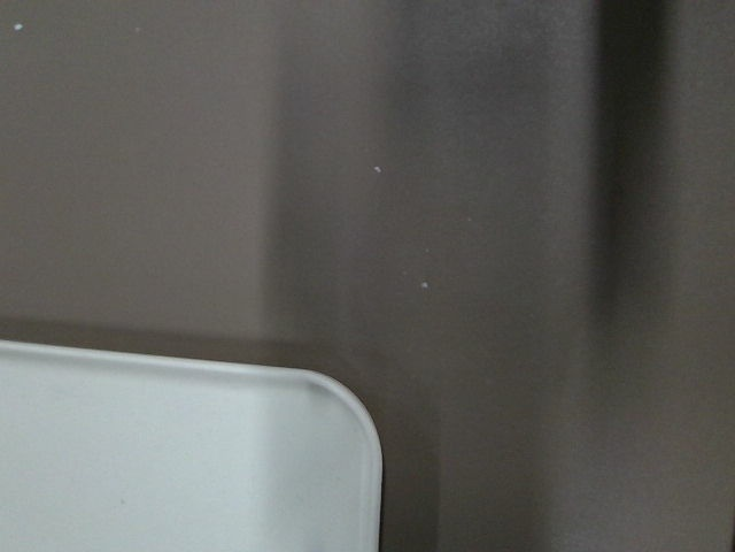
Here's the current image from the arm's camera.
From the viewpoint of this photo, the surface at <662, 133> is 18.5 cm away.
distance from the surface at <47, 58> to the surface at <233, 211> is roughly 11.4 cm
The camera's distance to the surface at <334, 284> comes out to 21.2 cm.
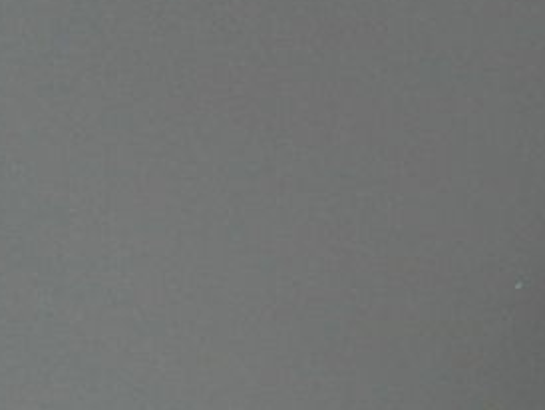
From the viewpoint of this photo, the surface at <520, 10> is 32.9 cm away.
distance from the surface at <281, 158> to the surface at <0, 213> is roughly 10.4 cm
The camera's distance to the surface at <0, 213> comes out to 33.9 cm.
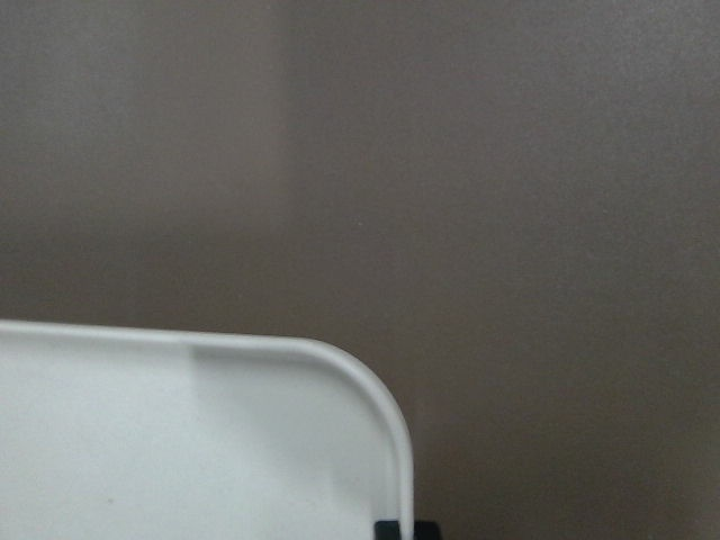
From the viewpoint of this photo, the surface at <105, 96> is 26.9 cm away.
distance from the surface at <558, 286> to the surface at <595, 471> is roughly 7.0 cm
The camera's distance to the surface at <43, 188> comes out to 28.1 cm.
